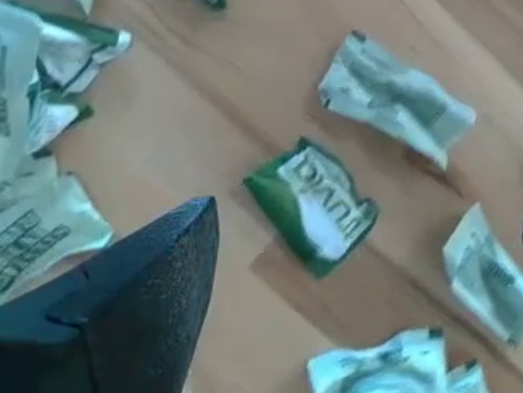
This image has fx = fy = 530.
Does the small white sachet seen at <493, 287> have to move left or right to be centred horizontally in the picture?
Left.
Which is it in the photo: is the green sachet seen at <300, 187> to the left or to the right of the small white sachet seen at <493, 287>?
Left.
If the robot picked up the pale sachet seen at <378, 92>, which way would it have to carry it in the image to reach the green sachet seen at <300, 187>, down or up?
Down.
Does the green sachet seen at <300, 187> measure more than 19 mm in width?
Yes.
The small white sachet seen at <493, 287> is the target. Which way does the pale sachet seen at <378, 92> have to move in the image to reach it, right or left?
Right.
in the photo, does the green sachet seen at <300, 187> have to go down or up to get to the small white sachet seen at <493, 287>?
Down.
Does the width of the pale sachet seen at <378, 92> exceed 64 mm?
No.
